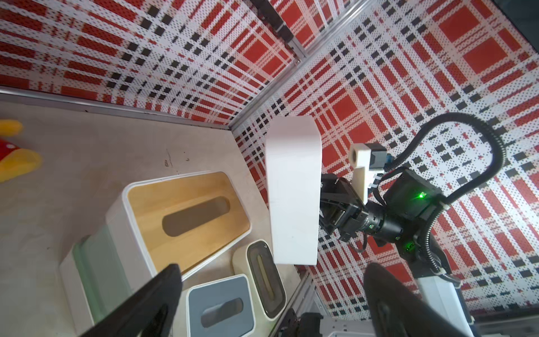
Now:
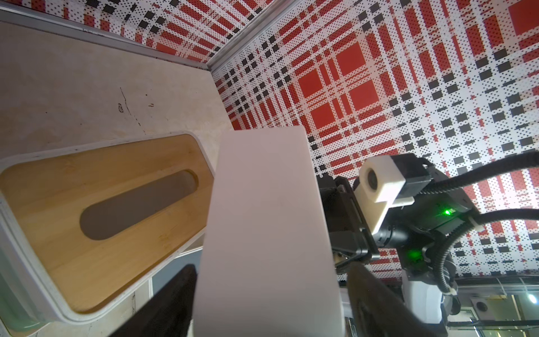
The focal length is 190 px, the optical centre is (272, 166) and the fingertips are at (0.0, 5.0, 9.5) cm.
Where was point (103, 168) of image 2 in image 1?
[173, 192]
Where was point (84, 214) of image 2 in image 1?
[164, 220]
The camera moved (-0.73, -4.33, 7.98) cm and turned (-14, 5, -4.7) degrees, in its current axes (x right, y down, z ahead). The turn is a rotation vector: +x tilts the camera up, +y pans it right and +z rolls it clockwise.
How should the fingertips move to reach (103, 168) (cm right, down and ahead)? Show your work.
In image 1: (173, 192)
Lens distortion: small
Corrected for the turn = (173, 192) rotated by (14, -5, 4.7) degrees = (151, 136)
Parallax in x = 151 − 103 = 48 px
Pixels from centre = 151 − 272 = -121 px
Depth = (focal length × move right − pixels from centre × move ahead) / parallax = (190 × (-0.73) − (-121) × 7.98) / 48 = (-138.7 − (-965.58)) / 48 = 826.88 / 48 = 17.2 cm
Right of the camera = (x − centre x) × depth / focal length = (103 − 272) × 17.2 / 190 = -15.3 cm
Down from the camera = (y − centre y) × depth / focal length = (168 − 166) × 17.2 / 190 = 0.2 cm
Offset = (right, down, depth) − fingertips = (-15.3, 0.2, 17.2) − (0.0, 5.0, 9.5) = (-15.3, -4.8, 7.7) cm
Is that point where the fingertips would close? no
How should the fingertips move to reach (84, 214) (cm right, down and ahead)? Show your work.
In image 1: (164, 220)
Lens distortion: small
Corrected for the turn = (164, 220) rotated by (14, -5, 4.7) degrees = (143, 164)
Parallax in x = 143 − 84 = 59 px
Pixels from centre = 143 − 272 = -129 px
Depth = (focal length × move right − pixels from centre × move ahead) / parallax = (190 × (-0.73) − (-129) × 7.98) / 59 = (-138.7 − (-1029.42)) / 59 = 890.72 / 59 = 15.1 cm
Right of the camera ≈ -15.0 cm
Down from the camera ≈ 3.6 cm
Offset = (right, down, depth) − fingertips = (-15.0, 3.6, 15.1) − (0.0, 5.0, 9.5) = (-15.0, -1.4, 5.6) cm
Is that point where the fingertips would close? no
